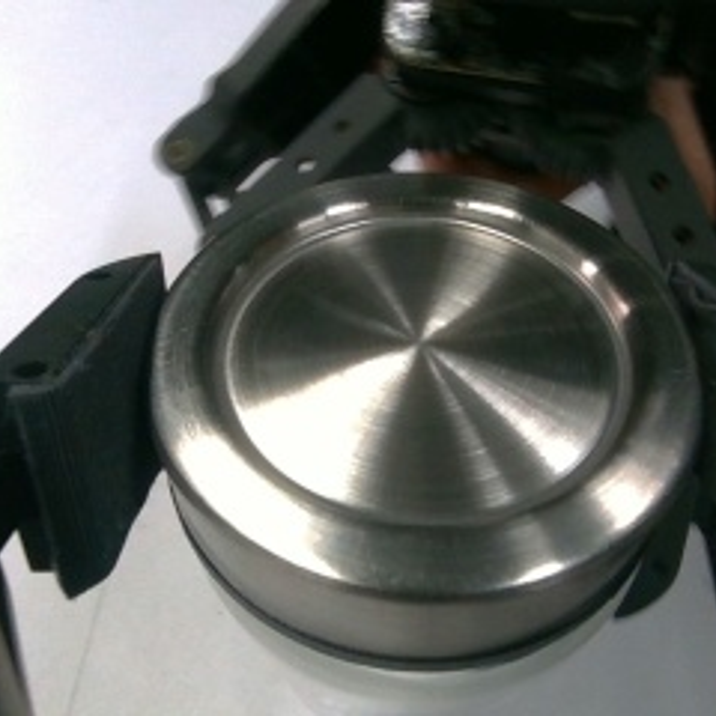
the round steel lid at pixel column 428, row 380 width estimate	3 inches
